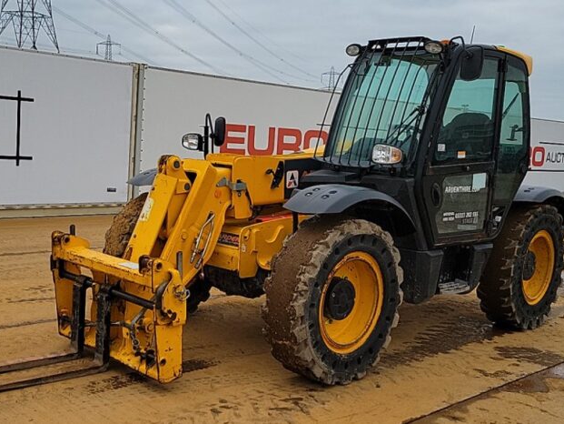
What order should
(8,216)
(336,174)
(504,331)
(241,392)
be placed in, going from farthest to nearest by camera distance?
1. (8,216)
2. (504,331)
3. (336,174)
4. (241,392)

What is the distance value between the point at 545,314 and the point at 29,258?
5.61 meters

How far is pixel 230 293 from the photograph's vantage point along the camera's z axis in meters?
5.29

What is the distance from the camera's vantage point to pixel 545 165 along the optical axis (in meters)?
21.3

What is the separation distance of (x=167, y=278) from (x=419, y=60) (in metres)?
2.54

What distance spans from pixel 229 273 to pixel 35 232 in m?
5.83

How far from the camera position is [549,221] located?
6253 mm

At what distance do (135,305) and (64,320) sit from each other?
2.73ft

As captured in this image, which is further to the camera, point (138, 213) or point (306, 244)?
point (138, 213)

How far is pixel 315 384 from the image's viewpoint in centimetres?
450

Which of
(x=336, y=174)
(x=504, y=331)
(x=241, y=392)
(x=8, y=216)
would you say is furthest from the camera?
(x=8, y=216)

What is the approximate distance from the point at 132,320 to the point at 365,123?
230 cm

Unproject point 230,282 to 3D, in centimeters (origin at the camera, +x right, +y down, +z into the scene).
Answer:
(-38, 52, 518)

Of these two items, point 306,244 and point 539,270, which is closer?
point 306,244

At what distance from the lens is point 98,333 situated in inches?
175

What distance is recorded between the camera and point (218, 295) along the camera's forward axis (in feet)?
22.4

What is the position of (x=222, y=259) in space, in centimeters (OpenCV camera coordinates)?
(-41, 33, 490)

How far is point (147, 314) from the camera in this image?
4.26 m

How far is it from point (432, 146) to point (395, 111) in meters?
0.39

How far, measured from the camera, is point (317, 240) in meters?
4.33

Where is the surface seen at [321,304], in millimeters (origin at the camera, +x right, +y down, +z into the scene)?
(242, 572, 4380)

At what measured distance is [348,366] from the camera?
14.9 ft

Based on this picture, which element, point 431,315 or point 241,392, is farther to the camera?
point 431,315
